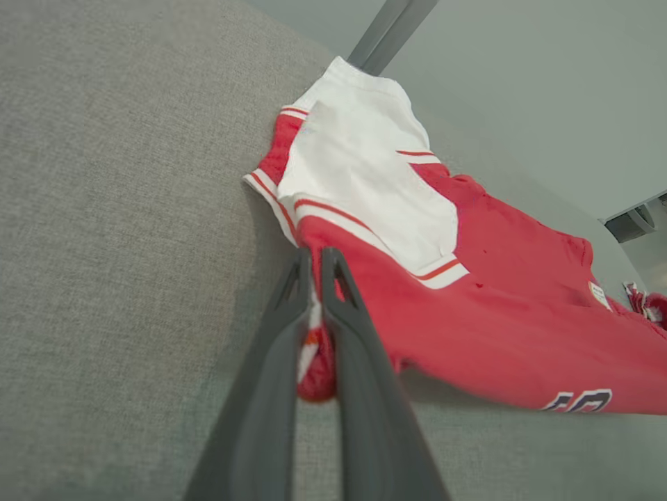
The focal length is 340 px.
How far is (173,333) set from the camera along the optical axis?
153 mm

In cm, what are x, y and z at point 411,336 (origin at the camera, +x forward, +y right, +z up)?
(17.8, 4.0, -4.4)

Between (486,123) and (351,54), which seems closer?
(351,54)

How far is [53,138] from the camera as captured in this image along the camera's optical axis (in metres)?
0.16

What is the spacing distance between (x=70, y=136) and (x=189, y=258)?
0.296 ft

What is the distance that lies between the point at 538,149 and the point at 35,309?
102.6 centimetres

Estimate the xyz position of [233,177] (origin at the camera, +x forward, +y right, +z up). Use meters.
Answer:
(0.205, -0.062, 0.046)

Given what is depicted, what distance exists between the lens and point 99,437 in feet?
0.41

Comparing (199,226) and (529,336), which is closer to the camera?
(199,226)

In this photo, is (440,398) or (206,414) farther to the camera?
(440,398)

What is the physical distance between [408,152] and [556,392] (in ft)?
0.66

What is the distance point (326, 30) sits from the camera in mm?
601

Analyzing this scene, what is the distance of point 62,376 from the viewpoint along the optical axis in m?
0.13

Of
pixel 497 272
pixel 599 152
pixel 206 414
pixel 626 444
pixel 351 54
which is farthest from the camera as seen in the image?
pixel 599 152

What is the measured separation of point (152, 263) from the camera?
0.16 m

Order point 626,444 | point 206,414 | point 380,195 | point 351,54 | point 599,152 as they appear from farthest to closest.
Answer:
point 599,152
point 351,54
point 626,444
point 380,195
point 206,414

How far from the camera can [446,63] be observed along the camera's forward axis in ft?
2.20

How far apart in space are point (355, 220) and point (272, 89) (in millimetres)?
152

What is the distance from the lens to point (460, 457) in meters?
0.22

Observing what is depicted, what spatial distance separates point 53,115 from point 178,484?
190 millimetres

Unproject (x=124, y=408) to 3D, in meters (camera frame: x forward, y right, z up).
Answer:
(0.134, -0.087, -0.066)

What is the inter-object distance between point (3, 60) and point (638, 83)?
3.415ft

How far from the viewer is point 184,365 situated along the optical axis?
15.1 centimetres
